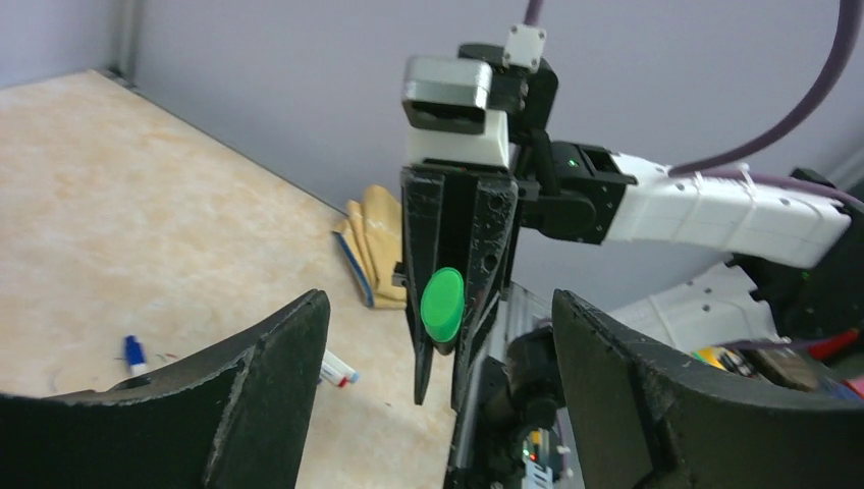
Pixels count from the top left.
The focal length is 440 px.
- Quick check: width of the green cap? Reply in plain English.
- Around 0.018 meters, I'd say.
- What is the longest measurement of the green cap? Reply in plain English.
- I'd put the green cap at 0.032 meters.
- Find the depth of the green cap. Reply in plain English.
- I'd say 0.181 meters.
